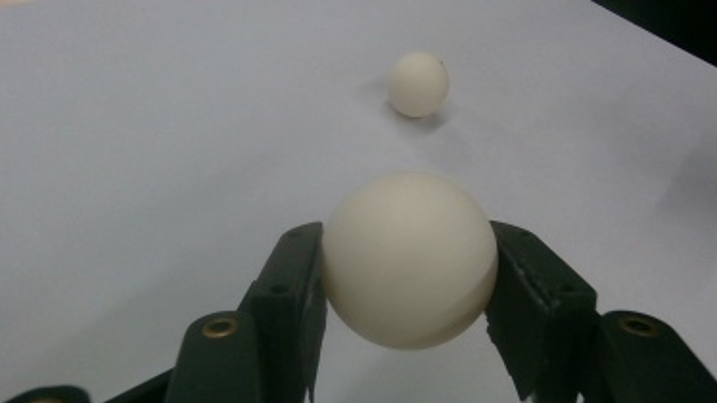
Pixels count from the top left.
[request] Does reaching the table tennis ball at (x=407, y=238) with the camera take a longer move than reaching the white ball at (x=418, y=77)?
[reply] No.
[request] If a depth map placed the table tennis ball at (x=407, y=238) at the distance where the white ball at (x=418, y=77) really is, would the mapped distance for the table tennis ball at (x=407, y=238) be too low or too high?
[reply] Too high.
